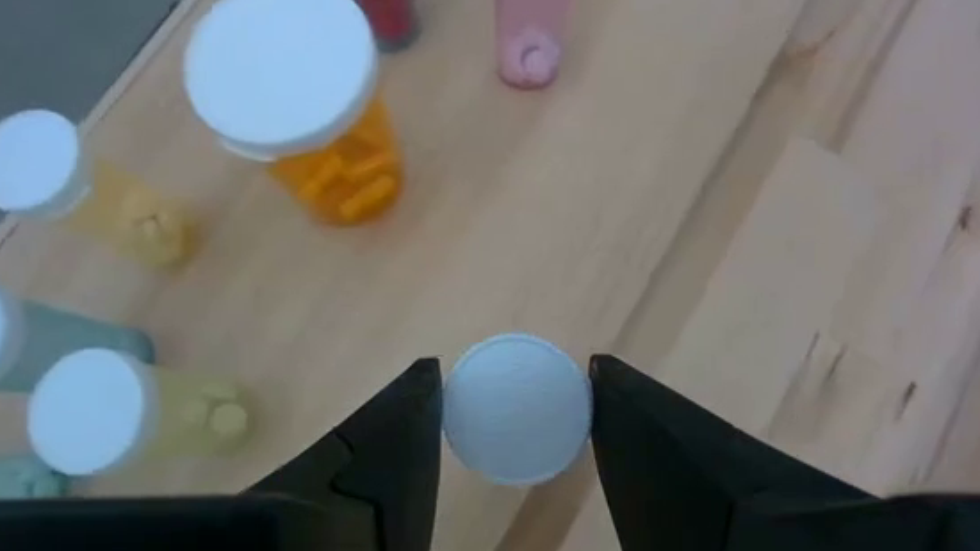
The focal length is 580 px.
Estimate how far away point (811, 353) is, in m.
0.217
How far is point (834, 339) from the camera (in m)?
0.218
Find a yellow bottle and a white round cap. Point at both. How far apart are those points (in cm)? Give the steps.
Yellow bottle: pixel (32, 173), depth ~ 13.5 cm
White round cap: pixel (515, 394), depth ~ 9.9 cm
Gap across the image ~ 12.0 cm
Depth gap = 13.5 - 9.9 = 3.6 cm
Straight-line distance = sqrt(gap across the image**2 + depth gap**2) = sqrt(12.0**2 + 3.6**2) = 12.5 cm
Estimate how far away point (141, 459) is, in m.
0.178
